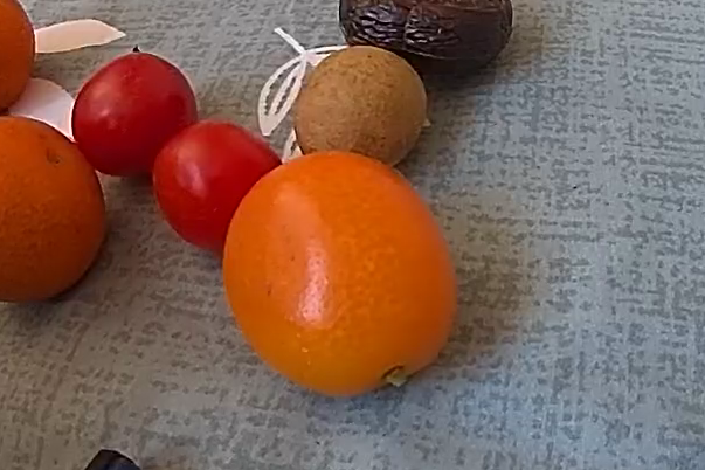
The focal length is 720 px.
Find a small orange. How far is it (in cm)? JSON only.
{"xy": [337, 264], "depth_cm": 10.4}
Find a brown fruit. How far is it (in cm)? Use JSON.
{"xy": [364, 101], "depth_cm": 13.5}
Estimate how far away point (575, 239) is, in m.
0.14
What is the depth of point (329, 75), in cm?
13.6
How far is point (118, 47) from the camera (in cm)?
18.5
